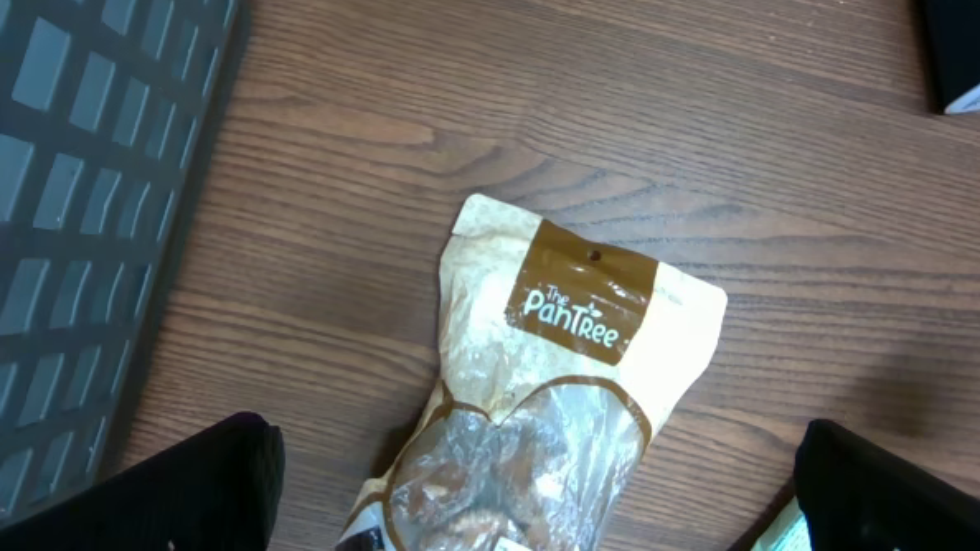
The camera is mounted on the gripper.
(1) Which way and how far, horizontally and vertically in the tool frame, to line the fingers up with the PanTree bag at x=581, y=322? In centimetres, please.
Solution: To line the gripper up with the PanTree bag at x=581, y=322 in its own frame, it should move 2.7 cm right and 8.0 cm down.
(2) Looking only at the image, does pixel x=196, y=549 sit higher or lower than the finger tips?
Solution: Pixel x=196, y=549 is lower in the image.
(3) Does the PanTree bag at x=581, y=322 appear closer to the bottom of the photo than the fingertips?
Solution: No.
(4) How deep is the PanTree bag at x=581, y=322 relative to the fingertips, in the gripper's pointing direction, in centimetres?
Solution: About 16.2 cm along the axis.
